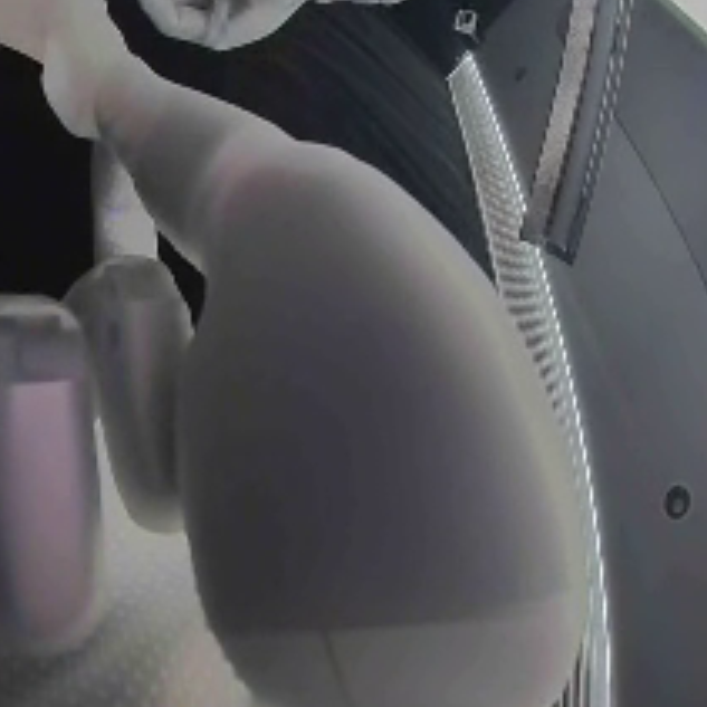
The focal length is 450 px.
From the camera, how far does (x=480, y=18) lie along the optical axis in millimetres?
2366

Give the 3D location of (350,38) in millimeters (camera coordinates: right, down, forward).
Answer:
(38, -1057, 1737)

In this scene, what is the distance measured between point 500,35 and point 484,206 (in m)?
1.01

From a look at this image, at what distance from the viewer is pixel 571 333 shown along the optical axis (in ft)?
5.06

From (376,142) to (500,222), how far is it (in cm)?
65.5

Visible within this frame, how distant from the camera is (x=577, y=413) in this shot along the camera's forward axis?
4.639ft

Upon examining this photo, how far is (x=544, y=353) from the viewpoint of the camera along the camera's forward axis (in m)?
1.54

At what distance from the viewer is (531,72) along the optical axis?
2.06 metres

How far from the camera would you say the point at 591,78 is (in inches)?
24.69

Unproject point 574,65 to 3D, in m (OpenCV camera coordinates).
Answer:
(0.385, -0.346, 0.652)

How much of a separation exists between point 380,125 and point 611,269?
925 millimetres

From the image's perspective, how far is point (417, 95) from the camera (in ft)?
6.50

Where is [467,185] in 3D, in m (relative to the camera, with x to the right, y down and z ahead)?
(0.521, -0.564, 1.939)

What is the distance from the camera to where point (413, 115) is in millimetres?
1841

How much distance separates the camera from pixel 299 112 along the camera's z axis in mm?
1248
